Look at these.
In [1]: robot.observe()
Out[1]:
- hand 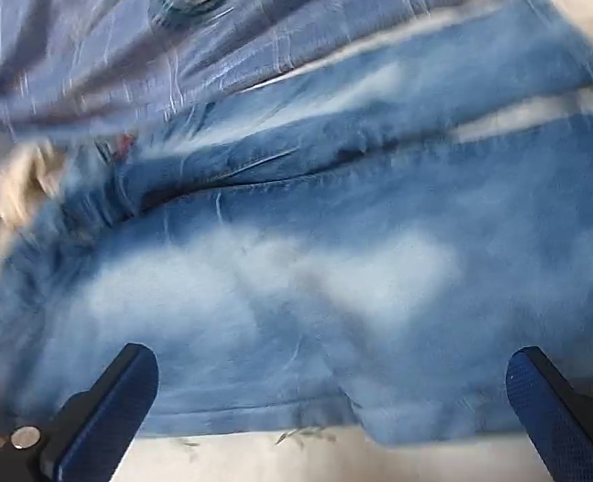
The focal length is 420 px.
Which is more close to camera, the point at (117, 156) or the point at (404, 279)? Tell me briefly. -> the point at (404, 279)
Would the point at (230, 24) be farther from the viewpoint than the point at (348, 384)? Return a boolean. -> true
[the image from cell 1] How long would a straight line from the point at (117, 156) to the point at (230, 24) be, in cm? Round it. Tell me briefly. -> That's roughly 21 centimetres.
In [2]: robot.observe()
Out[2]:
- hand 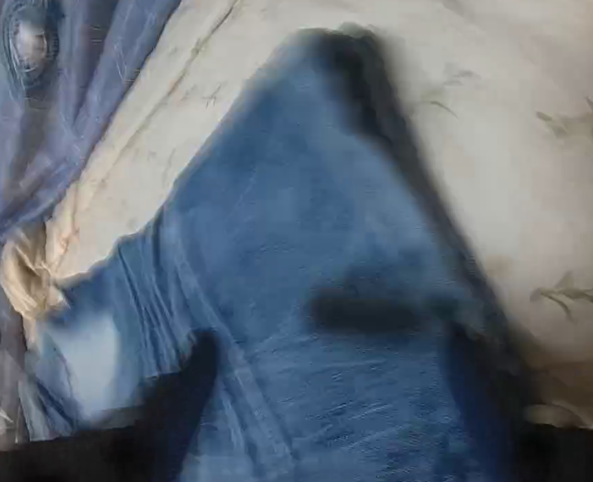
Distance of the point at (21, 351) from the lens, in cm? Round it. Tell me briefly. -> 57 centimetres from the camera.
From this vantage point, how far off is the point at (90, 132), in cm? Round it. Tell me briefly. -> Around 49 centimetres.
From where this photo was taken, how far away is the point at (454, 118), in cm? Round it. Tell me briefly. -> Somewhere near 13 centimetres.
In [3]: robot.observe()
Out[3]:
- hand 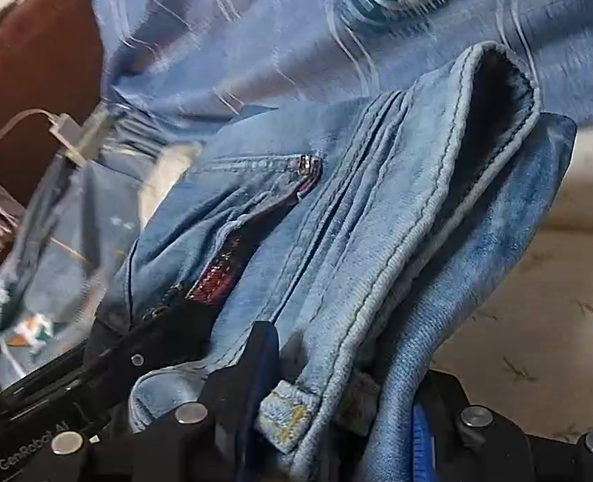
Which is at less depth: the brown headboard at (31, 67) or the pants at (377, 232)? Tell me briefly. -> The closer one is the pants.
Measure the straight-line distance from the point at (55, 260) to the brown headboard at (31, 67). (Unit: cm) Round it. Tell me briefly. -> About 57 centimetres, straight-line.
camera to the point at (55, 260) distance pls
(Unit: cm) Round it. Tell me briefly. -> Close to 56 centimetres.
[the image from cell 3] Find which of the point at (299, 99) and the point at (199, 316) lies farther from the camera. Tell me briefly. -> It would be the point at (299, 99).
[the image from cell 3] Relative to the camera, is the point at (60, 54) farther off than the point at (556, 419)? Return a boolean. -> true
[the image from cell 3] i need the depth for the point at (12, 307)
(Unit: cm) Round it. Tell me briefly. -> The depth is 52 centimetres.
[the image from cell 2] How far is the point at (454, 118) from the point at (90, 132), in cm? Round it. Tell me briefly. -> Approximately 49 centimetres.
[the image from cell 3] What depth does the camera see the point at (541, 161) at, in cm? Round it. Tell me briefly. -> That's 12 centimetres.
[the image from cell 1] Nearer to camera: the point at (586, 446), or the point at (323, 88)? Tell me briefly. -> It's the point at (586, 446).
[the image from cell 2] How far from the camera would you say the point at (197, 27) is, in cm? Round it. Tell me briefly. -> Close to 33 centimetres.
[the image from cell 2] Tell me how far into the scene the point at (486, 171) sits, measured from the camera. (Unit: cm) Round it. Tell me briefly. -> 12 centimetres, roughly.
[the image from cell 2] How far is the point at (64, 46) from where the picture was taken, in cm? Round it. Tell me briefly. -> That's 40 centimetres.
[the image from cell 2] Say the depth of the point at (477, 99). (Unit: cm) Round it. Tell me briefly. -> Maybe 13 centimetres.
